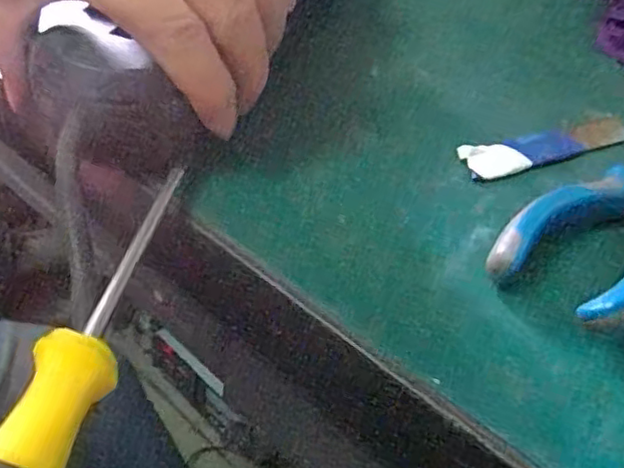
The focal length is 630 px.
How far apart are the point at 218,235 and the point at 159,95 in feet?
0.18

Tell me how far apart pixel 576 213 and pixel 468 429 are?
0.343 feet

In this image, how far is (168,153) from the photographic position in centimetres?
23.0

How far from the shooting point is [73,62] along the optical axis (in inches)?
8.56

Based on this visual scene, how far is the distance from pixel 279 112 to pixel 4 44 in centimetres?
11.6

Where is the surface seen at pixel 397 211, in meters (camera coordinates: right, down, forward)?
(0.032, -0.009, 0.250)

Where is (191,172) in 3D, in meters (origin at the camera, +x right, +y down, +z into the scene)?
(-0.046, -0.023, 0.235)

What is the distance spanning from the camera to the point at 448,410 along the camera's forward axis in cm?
18.1

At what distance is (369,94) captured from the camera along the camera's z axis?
12.60 inches

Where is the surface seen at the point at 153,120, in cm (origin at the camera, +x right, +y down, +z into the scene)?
(-5.7, -4.1, 22.3)

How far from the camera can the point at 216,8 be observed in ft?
0.70

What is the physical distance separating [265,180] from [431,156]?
3.16 inches

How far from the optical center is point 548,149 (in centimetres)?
29.9

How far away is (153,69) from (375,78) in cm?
14.8

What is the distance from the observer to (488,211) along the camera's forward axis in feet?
0.85

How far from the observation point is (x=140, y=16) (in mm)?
204

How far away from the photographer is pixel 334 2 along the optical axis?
374 millimetres
